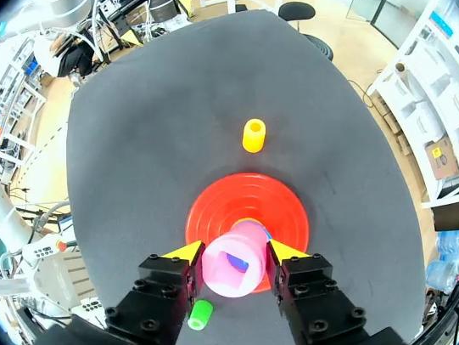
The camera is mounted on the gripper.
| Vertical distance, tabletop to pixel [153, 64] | 0.0 inches |
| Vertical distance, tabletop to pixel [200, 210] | 0.9 inches |
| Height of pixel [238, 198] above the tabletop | 0.9 inches |
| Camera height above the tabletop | 10.0 inches |
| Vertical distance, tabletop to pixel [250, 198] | 0.9 inches |
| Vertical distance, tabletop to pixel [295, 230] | 0.9 inches |
